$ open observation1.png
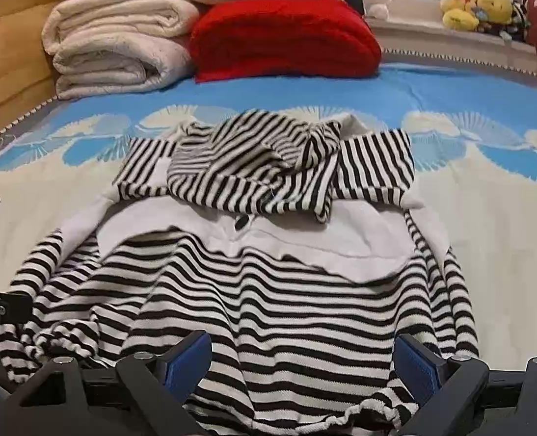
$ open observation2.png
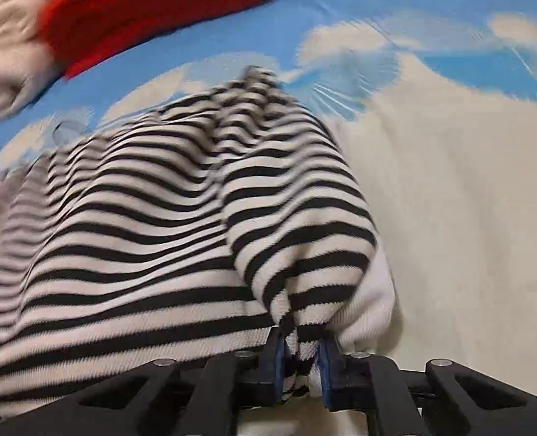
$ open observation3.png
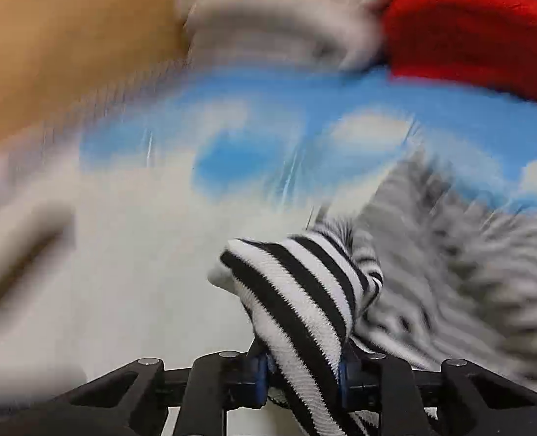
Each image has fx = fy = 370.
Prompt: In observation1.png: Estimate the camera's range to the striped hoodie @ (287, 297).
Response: ~13.7 inches

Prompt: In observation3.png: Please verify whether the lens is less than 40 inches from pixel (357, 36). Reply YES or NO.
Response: YES

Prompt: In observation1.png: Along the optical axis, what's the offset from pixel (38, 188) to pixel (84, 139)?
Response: ~6.9 inches

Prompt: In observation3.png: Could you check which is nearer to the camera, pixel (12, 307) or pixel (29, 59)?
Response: pixel (12, 307)

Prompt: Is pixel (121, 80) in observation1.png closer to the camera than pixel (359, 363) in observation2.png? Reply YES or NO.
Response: NO

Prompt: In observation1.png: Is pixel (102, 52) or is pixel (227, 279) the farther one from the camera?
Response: pixel (102, 52)

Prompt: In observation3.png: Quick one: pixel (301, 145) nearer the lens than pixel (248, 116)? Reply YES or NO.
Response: YES

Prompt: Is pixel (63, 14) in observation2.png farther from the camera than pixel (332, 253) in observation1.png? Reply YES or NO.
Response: YES

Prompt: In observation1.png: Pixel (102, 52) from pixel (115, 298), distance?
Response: ~42.4 inches

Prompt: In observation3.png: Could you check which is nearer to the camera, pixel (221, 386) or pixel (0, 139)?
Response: pixel (221, 386)

